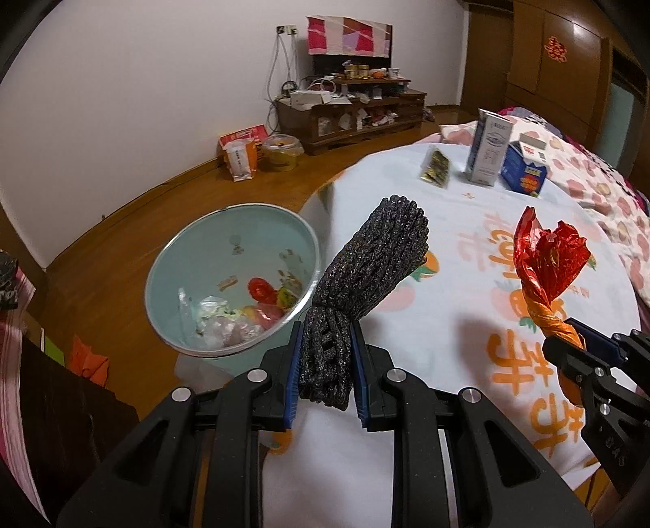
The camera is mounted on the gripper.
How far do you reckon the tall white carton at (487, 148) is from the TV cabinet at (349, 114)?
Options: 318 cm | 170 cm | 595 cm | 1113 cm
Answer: 170 cm
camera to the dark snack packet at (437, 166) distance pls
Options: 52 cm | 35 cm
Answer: 35 cm
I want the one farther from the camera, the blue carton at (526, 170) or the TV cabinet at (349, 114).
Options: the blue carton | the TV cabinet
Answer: the TV cabinet
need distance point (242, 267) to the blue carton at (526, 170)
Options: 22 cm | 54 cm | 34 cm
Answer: 54 cm
